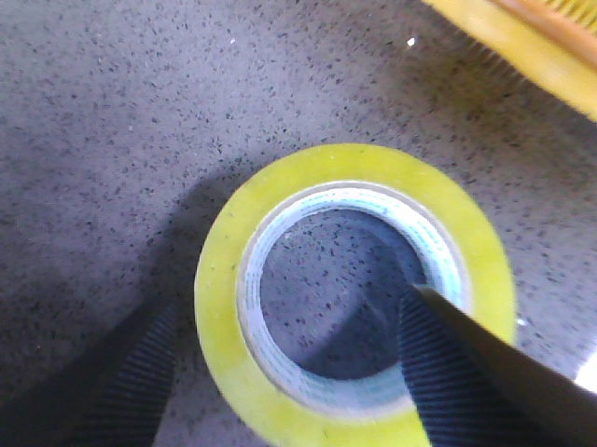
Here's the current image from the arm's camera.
lens-to-surface at (110, 215) distance (mm) = 219
the surface at (14, 130) z-depth (mm) = 229
3D distance between the surface at (110, 215) and the surface at (200, 277) (mm) = 79
the surface at (252, 212) vs the surface at (67, 238) nearer camera = surface at (252, 212)
the surface at (200, 277) depth estimate (mm) = 165
3D distance between the surface at (252, 212) and the surface at (208, 208) (mm) = 56
Euclidean the surface at (14, 130)–the surface at (51, 113) (mm) = 20
the surface at (51, 113) distance to camera (mm) = 231
